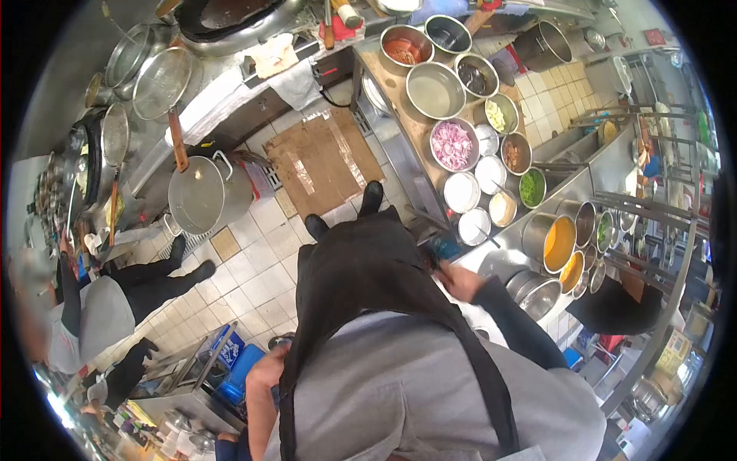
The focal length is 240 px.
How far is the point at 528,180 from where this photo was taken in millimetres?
715

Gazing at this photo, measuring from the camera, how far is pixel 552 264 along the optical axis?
69.2cm

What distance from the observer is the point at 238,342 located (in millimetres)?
1497

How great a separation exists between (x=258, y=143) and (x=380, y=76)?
3.188ft

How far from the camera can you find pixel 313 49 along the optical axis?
55.7 centimetres

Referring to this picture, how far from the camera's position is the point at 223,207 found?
75.1 cm

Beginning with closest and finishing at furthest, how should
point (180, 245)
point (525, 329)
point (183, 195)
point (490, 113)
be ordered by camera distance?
1. point (525, 329)
2. point (490, 113)
3. point (183, 195)
4. point (180, 245)

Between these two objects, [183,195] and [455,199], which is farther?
[183,195]

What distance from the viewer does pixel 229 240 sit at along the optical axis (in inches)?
54.66

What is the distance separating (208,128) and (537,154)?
6.338ft

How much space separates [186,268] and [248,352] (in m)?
0.797

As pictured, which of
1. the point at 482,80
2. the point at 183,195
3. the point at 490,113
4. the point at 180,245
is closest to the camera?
the point at 482,80

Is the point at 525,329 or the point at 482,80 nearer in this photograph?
the point at 525,329

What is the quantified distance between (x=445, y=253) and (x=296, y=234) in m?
0.907

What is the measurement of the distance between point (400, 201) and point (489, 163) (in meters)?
0.777

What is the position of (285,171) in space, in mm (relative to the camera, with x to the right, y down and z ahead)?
(-507, -359, 1351)

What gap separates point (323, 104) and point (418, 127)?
33.81 inches

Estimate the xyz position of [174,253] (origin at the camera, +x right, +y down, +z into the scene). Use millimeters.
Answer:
(-1473, 176, 1343)

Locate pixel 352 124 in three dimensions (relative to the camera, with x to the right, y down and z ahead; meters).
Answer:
(-0.097, -0.647, 1.337)

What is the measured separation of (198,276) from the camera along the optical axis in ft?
4.640

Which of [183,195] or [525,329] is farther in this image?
[183,195]

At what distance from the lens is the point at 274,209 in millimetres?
1381

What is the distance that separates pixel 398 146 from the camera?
1.230m
